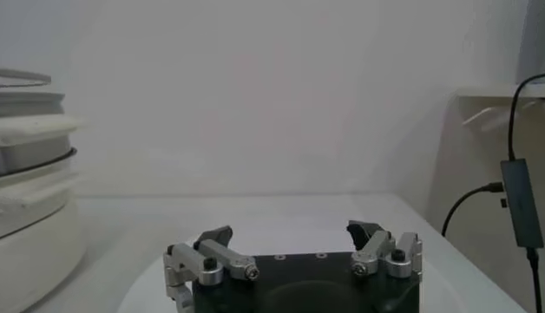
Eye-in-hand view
Is point (410, 220) in front of point (398, 189), as seen from the camera? (Y/N)
Y
Straight-line distance, point (342, 138) to point (159, 103)?
0.382 metres
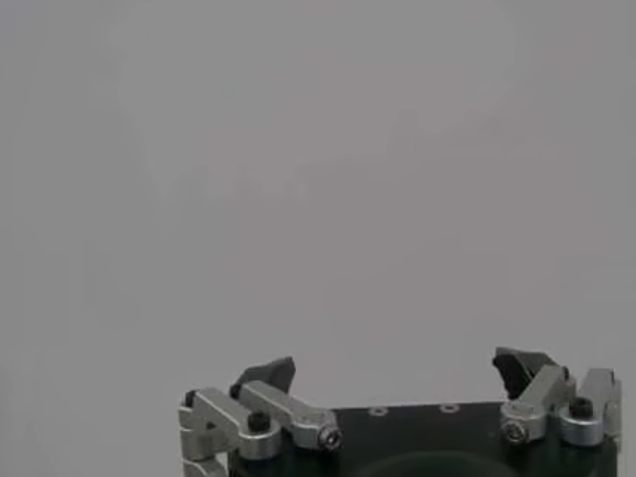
Straight-line distance, point (354, 183) to point (2, 46)?
0.542 metres
